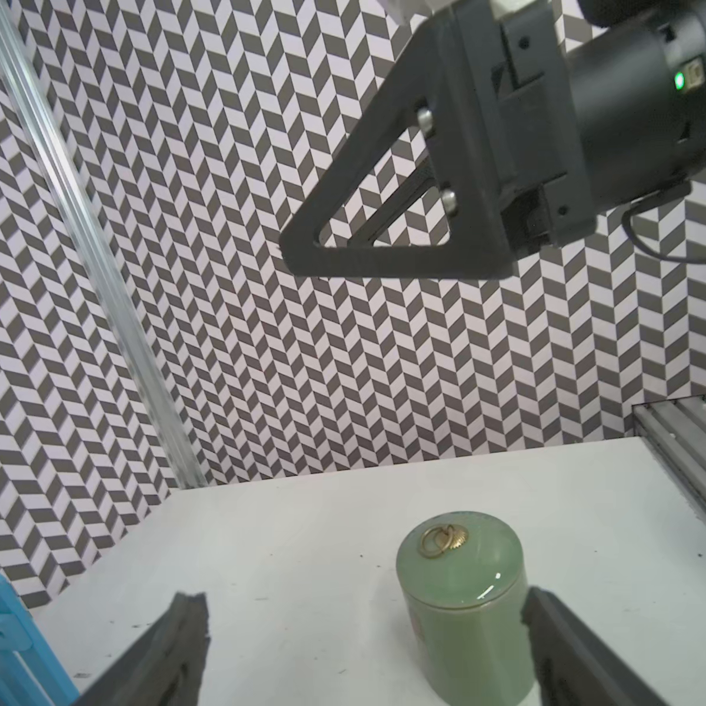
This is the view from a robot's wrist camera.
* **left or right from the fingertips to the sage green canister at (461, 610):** right
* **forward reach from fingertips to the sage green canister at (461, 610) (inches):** 3
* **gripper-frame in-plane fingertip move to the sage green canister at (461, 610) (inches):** 3 to the right / 5 down
